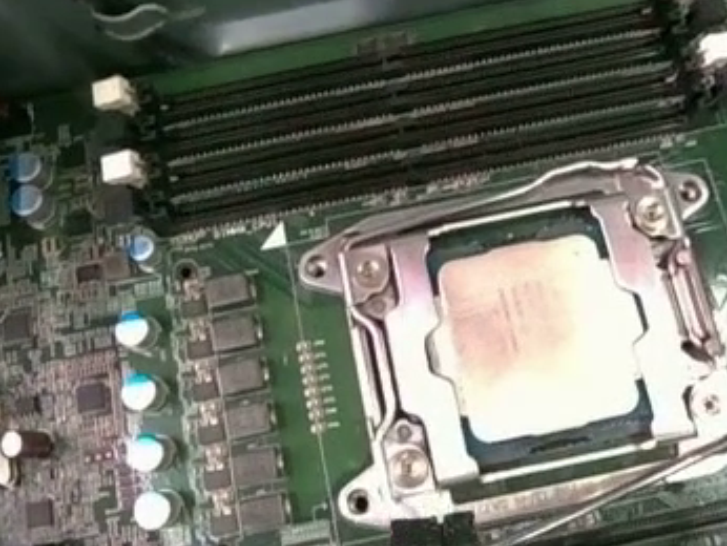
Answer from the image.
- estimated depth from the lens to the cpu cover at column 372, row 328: 19.6 centimeters.
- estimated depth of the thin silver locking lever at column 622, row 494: 18.7 centimeters.
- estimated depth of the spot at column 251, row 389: 19.4 centimeters.
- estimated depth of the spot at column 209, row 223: 20.9 centimeters.
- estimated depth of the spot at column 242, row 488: 18.9 centimeters.
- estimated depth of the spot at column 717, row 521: 18.4 centimeters.
